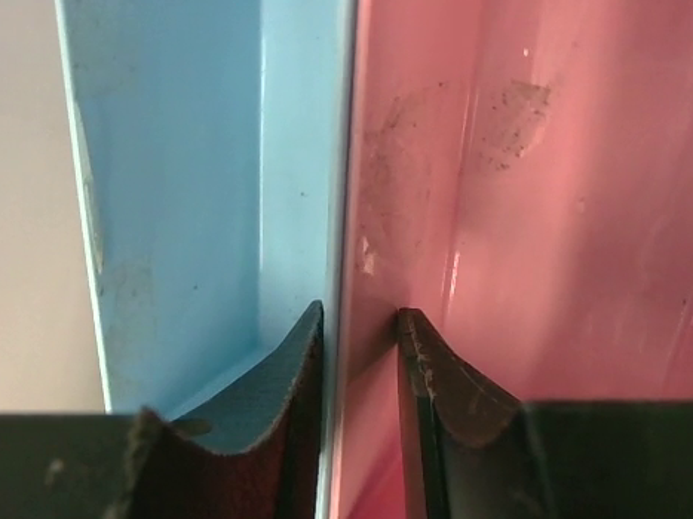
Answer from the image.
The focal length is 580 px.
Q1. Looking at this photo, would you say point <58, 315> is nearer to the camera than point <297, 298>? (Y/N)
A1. N

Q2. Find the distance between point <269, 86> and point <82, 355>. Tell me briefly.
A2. Just about 0.177 metres.

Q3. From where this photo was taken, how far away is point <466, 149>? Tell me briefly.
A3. I'd estimate 0.169 metres.

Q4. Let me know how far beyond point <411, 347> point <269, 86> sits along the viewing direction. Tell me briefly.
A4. Point <269, 86> sits 0.080 metres further back.

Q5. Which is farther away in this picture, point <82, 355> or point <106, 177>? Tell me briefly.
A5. Point <82, 355> is more distant.

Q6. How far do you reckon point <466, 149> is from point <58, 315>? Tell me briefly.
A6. Looks like 0.200 metres.

